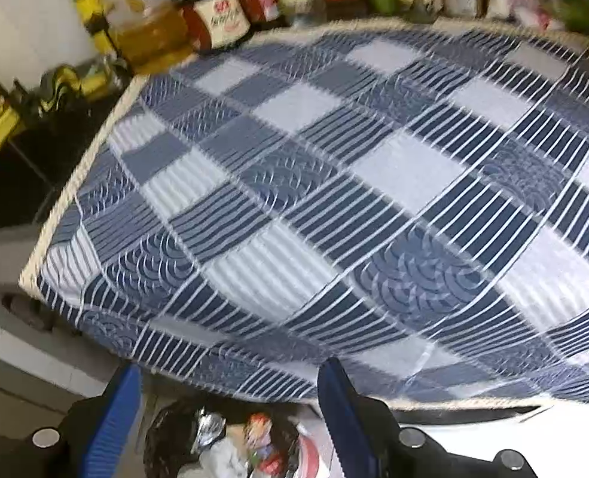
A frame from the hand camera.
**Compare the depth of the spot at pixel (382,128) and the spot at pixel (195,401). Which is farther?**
The spot at pixel (195,401).

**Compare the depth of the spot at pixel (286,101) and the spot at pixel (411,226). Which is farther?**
The spot at pixel (286,101).

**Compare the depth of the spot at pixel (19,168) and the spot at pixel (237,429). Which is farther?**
The spot at pixel (19,168).

